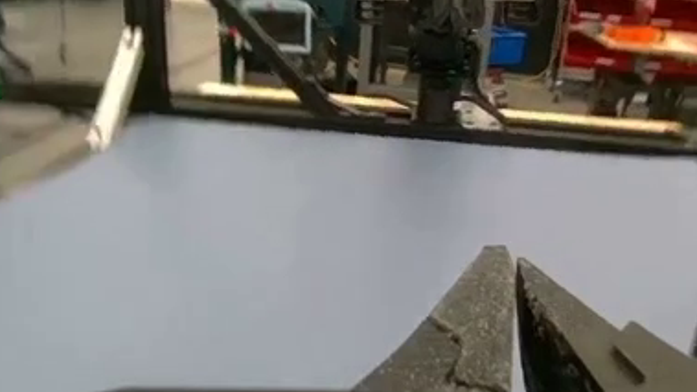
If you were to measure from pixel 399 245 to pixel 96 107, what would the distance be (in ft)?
1.593

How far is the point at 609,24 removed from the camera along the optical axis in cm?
298.2

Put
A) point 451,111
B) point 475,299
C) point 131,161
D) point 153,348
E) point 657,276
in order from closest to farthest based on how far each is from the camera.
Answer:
point 475,299 < point 153,348 < point 657,276 < point 131,161 < point 451,111

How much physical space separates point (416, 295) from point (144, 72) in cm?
48.0

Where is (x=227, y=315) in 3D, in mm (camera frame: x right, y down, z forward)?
(-74, 75, 395)

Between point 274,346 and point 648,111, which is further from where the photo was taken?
point 648,111

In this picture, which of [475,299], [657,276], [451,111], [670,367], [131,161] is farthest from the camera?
[451,111]

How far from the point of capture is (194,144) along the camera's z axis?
66.1cm

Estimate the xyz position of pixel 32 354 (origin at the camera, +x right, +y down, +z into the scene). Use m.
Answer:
(-0.171, 0.087, 0.363)

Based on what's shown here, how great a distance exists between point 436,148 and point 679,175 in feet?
0.900

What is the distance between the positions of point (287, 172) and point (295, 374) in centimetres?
28.5

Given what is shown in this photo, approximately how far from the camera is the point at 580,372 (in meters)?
0.064

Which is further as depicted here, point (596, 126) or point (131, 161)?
point (596, 126)

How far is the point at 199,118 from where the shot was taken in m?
0.735

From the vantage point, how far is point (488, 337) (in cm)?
6.9

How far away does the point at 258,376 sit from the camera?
1.132ft

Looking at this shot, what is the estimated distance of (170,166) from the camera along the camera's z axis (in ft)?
1.991

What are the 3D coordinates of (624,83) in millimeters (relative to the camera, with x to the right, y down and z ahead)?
(1249, -507, 2514)

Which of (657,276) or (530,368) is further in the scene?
(657,276)

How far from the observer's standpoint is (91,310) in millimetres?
399

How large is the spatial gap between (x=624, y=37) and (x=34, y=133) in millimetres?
2760

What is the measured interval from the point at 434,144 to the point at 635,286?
0.314 meters

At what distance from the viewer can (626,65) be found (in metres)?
2.699
